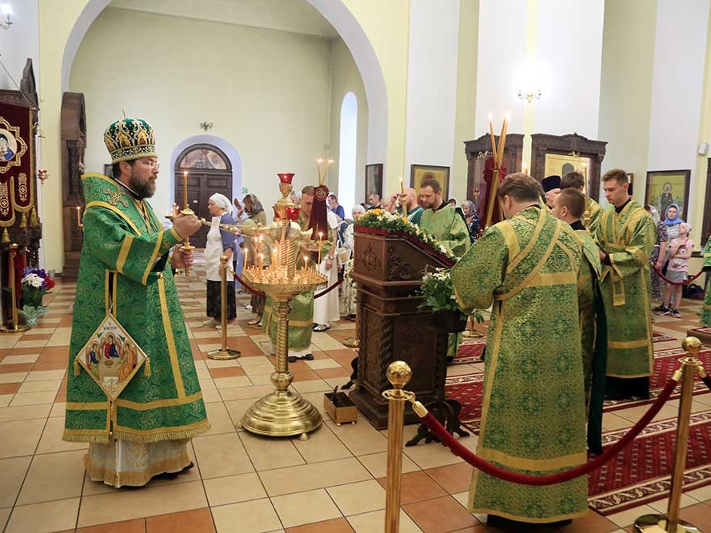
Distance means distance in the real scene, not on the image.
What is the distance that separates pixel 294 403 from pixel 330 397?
14.7 inches

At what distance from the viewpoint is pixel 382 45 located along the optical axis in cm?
1298

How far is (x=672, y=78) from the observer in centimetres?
1235

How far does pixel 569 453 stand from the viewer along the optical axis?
2.83 metres

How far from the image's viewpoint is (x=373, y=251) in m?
4.54

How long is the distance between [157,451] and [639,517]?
2.76 meters

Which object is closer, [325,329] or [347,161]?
[325,329]

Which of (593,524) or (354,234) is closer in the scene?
(593,524)

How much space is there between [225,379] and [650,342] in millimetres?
3888

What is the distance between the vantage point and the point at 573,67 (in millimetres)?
11136

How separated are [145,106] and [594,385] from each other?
16.9 meters

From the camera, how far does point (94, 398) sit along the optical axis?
3254 mm

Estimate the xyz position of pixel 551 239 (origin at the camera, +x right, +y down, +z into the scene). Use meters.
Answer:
(0.96, -0.13, 2.79)

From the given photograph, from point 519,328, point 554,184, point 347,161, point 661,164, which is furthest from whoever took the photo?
point 347,161

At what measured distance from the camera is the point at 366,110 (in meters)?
17.5

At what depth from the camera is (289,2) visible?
17.5m

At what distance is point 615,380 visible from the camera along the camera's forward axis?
5.17 m

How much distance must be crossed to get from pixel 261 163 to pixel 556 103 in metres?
10.5

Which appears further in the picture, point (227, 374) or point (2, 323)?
point (2, 323)

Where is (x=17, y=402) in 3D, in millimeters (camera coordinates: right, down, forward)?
(-2748, 1105, 4728)

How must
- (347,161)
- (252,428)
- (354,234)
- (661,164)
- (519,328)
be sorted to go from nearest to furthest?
(519,328)
(252,428)
(354,234)
(661,164)
(347,161)

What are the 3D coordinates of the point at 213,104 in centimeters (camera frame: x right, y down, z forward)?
(-445, -511, 1820)

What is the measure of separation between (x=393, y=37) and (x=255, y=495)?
1183 cm
